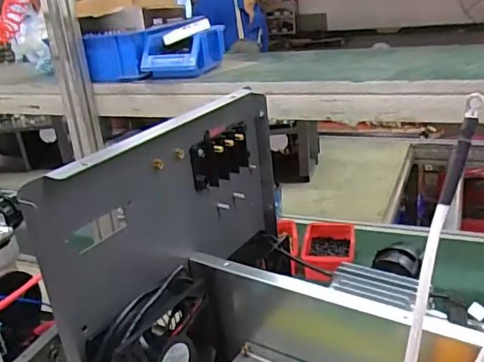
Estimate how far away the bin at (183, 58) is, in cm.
91.4
